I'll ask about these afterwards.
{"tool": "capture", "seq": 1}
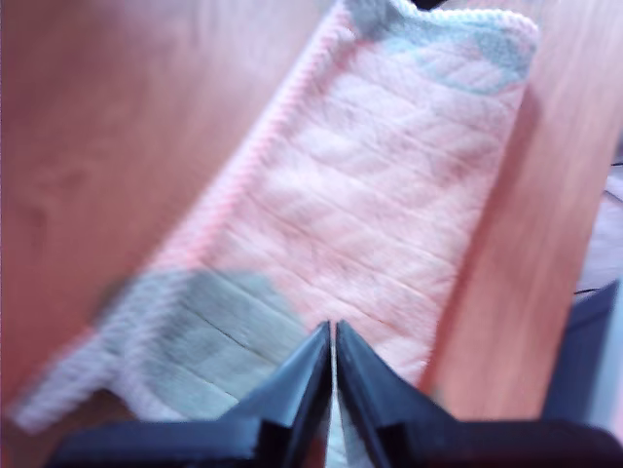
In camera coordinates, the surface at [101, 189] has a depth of 9.5 in.
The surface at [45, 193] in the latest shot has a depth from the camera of 9.4 in.
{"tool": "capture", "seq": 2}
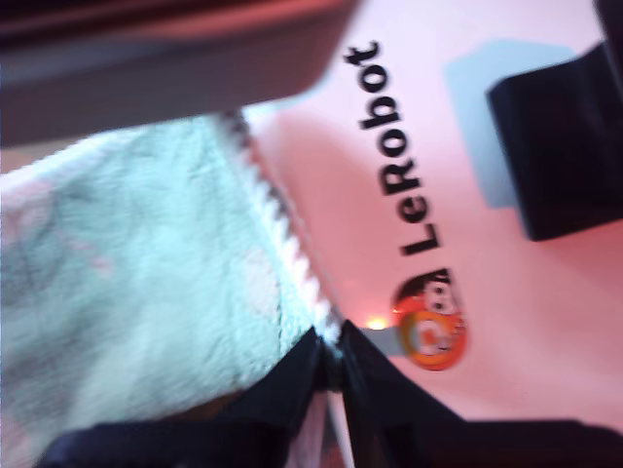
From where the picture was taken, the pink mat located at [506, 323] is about 8.7 in away.
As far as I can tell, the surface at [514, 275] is 8.7 in from the camera.
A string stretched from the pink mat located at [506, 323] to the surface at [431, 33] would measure 5.9 in.
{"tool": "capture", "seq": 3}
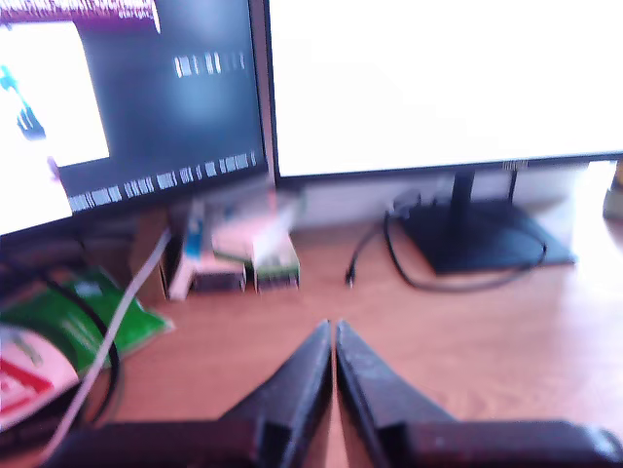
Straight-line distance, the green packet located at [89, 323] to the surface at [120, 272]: 5.0 in.
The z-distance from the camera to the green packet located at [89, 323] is 16.0 in.
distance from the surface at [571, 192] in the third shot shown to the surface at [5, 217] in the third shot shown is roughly 28.9 in
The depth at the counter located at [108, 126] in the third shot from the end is 10.2 in.
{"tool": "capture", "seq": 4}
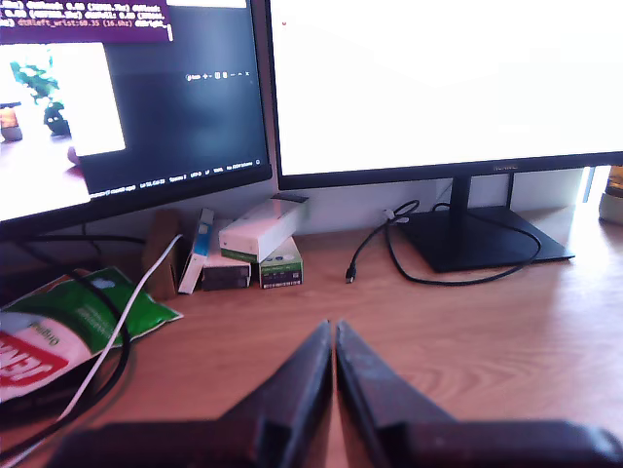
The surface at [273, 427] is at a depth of 2.5 in.
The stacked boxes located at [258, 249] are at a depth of 19.0 in.
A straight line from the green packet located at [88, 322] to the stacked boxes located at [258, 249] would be 7.0 in long.
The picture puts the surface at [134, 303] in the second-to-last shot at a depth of 17.7 in.
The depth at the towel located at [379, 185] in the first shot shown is 9.8 in.
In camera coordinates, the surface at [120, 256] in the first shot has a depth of 9.0 in.
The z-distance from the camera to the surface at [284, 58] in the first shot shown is 11.2 in.
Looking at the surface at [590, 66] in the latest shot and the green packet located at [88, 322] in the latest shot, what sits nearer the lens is the green packet located at [88, 322] in the latest shot.
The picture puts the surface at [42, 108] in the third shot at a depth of 12.7 in.
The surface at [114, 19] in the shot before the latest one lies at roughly 13.2 in from the camera.
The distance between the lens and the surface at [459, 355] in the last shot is 15.3 in.
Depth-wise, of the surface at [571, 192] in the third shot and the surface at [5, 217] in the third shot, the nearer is the surface at [5, 217] in the third shot.
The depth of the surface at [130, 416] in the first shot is 7.9 in.
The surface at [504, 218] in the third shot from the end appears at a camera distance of 8.8 in.
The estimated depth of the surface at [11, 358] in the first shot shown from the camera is 8.2 in.
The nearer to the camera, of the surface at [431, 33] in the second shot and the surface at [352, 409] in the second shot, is the surface at [352, 409] in the second shot.
